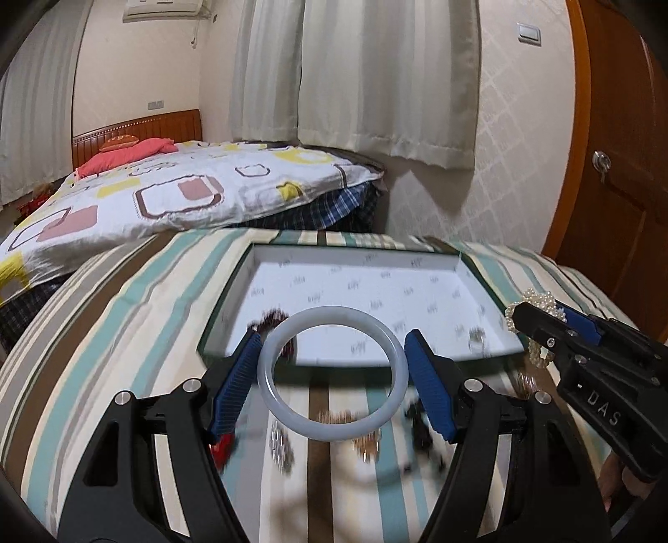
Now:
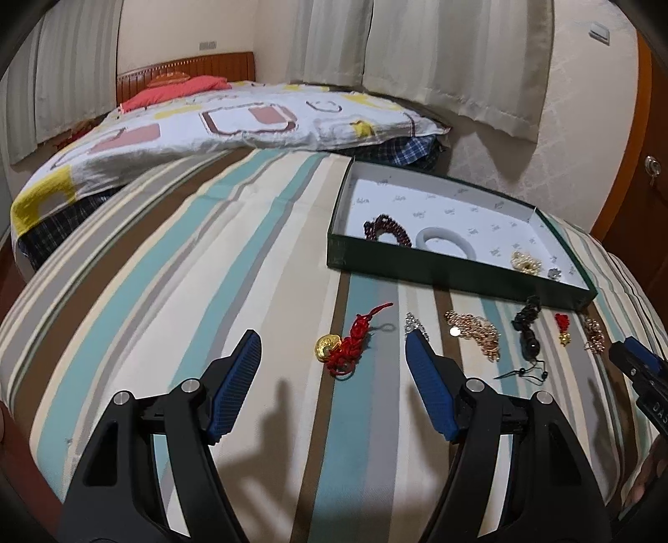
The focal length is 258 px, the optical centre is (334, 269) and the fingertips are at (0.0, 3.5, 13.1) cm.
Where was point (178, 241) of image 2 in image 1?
[101, 347]
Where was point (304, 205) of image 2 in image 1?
[201, 305]
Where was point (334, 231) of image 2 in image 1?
[208, 344]
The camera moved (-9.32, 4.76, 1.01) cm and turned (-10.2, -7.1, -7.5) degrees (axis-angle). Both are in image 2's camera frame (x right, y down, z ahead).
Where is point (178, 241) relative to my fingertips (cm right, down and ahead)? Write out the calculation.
Same point in image 1: (101, 347)
Lens distortion: too large to triangulate
Depth ≈ 22.9 cm
Right of the camera ≈ -16.1 cm
Down from the camera ≈ -2.9 cm
Offset = (right, down, depth) - fingertips = (-16.1, -2.9, 22.9) - (0.0, 3.5, 13.1) = (-16.1, -6.4, 9.8) cm
Would closing now pinch that exact spot? no
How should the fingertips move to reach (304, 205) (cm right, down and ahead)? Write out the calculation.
Same point in image 1: (201, 305)
Lens distortion: too large to triangulate
Depth ≈ 29.8 cm
Right of the camera ≈ -3.6 cm
Down from the camera ≈ -7.6 cm
Offset = (right, down, depth) - fingertips = (-3.6, -7.6, 29.8) - (0.0, 3.5, 13.1) = (-3.6, -11.1, 16.7) cm
Would closing now pinch that exact spot? no
